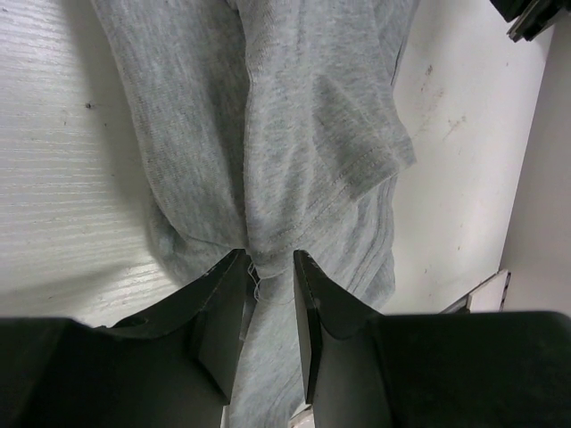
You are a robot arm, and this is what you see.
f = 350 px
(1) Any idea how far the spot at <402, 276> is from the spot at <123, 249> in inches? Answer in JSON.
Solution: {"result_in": 11.0}
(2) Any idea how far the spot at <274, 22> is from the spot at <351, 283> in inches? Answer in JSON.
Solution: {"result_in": 6.4}
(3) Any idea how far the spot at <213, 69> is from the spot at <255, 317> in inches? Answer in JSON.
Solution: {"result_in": 4.8}
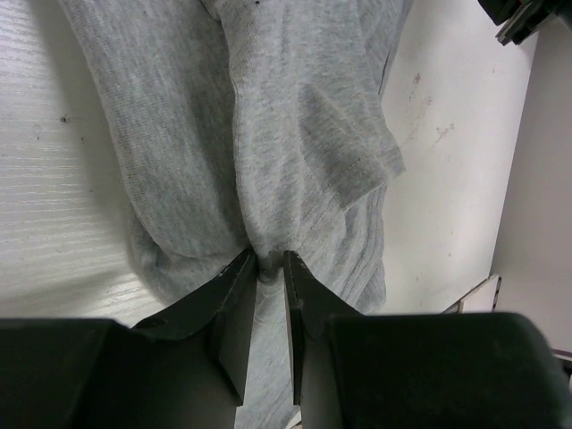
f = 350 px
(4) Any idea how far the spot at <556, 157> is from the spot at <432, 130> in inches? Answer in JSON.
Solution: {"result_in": 15.1}
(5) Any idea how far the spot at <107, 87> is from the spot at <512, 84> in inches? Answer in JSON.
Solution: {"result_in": 21.8}
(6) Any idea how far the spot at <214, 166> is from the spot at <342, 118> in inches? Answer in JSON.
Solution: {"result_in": 2.9}
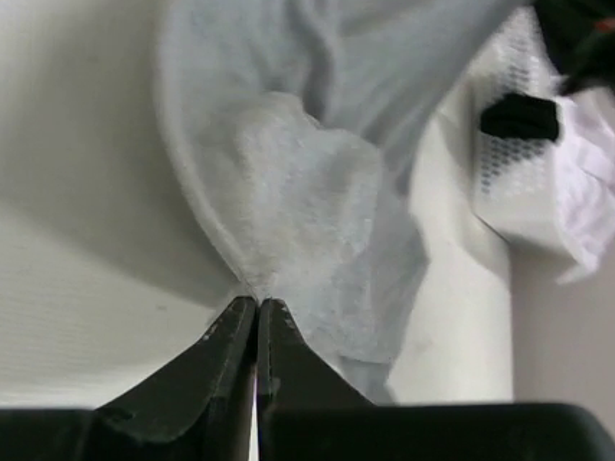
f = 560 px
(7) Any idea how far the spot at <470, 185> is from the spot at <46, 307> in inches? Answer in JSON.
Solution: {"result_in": 23.4}
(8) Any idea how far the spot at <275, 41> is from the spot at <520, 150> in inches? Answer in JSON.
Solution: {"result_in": 18.2}
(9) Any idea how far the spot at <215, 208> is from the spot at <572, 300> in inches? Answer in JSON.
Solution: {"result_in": 28.4}
